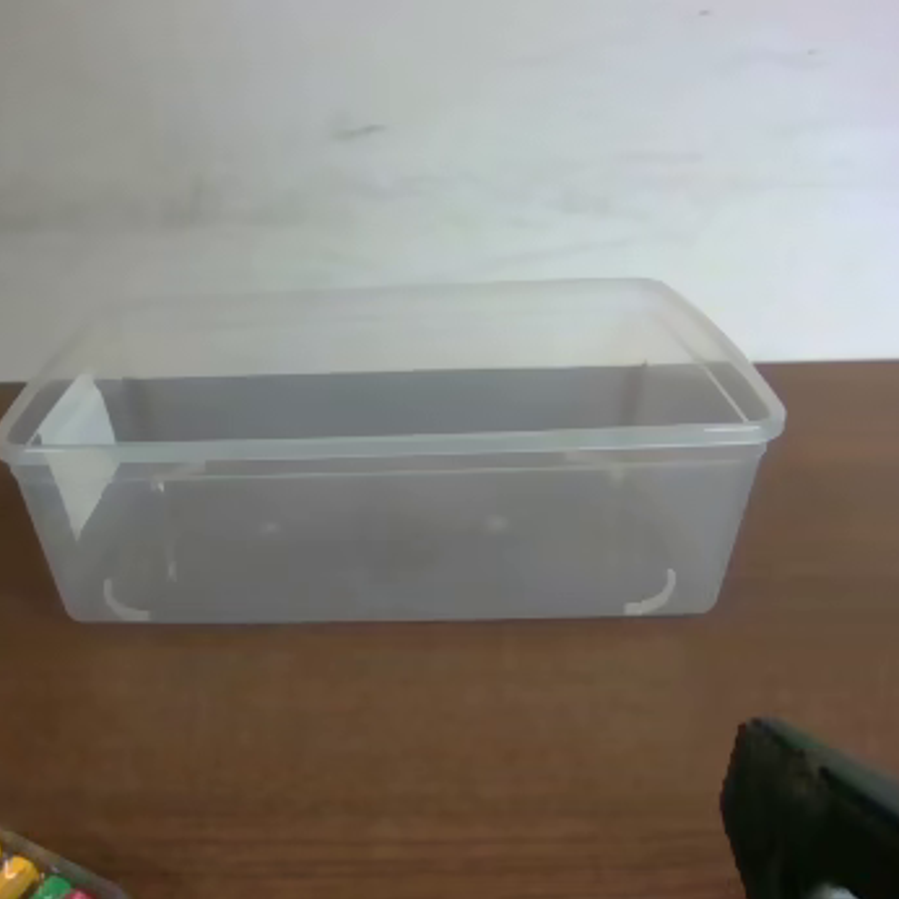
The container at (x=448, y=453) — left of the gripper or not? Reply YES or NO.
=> NO
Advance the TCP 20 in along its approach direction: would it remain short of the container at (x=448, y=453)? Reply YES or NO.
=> NO
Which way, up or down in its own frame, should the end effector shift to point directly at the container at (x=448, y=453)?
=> down
